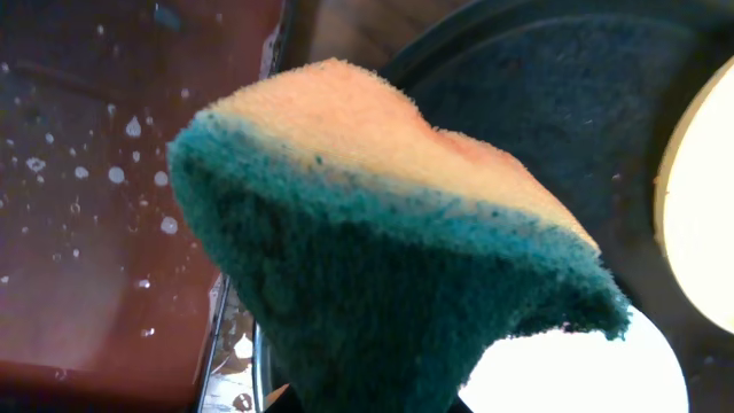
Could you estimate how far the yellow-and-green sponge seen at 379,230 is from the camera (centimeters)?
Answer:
5.5 centimeters
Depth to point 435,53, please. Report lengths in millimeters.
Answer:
165 millimeters
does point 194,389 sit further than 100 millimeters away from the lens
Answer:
yes
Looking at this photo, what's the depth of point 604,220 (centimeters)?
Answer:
19.9 centimeters
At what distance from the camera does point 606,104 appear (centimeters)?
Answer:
19.0 centimeters
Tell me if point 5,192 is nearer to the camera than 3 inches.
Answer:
no
